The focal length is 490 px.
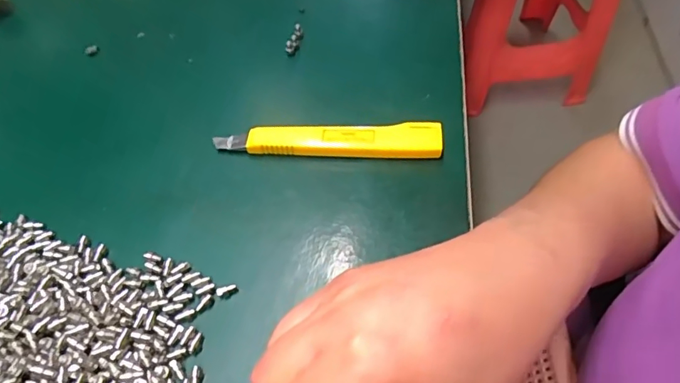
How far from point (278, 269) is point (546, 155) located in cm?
126.9

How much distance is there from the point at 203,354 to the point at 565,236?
17.3 centimetres

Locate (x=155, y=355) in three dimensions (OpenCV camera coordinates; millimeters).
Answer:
(-87, 77, 227)

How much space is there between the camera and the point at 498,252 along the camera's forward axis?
19.6cm

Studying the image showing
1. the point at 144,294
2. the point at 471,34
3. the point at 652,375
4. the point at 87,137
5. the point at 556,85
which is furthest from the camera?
the point at 556,85

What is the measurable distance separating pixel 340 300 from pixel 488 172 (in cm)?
127.2

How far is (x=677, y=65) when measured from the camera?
1359 mm

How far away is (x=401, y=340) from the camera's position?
163 mm

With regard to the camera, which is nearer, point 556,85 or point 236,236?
point 236,236

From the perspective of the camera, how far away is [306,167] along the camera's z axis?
28.6cm

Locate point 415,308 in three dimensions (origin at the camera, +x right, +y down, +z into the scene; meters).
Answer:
(0.027, 0.041, 0.170)

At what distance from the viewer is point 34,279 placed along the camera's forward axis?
246 millimetres

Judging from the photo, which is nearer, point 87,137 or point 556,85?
point 87,137

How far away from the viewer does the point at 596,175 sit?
0.280 metres

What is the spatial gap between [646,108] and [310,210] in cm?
21.5

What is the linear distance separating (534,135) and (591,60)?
0.767 ft

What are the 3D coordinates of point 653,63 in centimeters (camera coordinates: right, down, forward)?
(83.2, -33.8, 129.5)

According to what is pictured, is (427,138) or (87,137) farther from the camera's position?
(87,137)

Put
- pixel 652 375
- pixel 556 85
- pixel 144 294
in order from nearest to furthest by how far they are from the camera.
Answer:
pixel 652 375 → pixel 144 294 → pixel 556 85

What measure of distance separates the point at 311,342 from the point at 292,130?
14.4 centimetres

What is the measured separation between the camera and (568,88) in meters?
1.244

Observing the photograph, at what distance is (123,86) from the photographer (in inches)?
14.78

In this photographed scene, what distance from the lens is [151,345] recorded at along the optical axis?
229 millimetres
